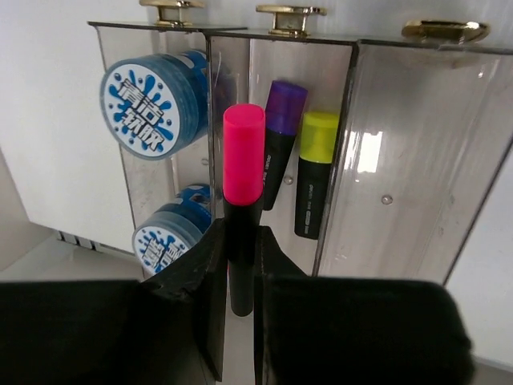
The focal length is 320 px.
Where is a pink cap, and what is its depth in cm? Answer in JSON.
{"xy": [244, 119], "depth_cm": 10.7}
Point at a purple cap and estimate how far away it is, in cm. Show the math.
Location: (287, 98)
Edge pixels: (278, 132), (291, 83)
Apparent size = sqrt((291 - 278)^2 + (132 - 83)^2) = 51 px
Actual size: about 3.4 cm
Distance = focal length * actual size / apparent size = 320 * 3.4 / 51 = 21.3 cm
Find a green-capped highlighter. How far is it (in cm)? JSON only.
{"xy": [319, 124], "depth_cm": 21.6}
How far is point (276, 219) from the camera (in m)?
0.284
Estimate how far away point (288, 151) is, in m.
0.237
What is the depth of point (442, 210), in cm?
23.0
